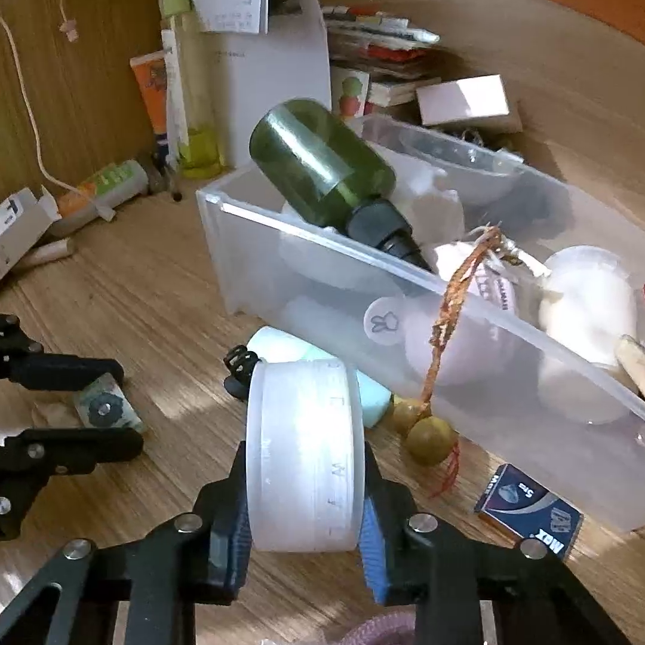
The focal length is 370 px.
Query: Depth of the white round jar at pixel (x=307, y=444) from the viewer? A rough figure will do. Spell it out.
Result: ninety-three millimetres
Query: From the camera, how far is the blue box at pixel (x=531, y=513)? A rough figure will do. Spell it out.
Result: one hundred twenty-four millimetres
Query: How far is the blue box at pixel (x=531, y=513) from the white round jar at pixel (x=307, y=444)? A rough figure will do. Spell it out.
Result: one hundred nine millimetres
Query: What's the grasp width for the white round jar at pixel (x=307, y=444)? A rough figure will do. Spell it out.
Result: thirty-one millimetres
